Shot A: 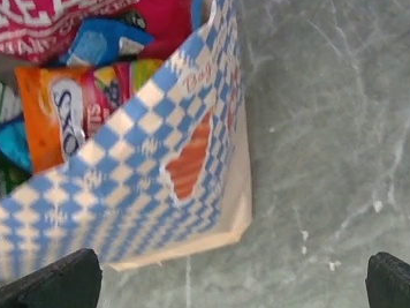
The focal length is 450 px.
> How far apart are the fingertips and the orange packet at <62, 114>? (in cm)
29.0
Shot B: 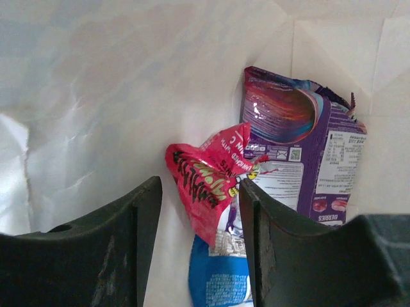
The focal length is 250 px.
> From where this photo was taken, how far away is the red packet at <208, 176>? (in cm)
15.5
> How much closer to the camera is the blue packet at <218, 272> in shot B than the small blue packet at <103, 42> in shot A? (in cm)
18.2
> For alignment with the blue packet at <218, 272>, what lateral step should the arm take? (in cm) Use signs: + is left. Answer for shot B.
-1.0
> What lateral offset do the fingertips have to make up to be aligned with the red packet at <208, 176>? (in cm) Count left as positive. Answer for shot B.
-0.2
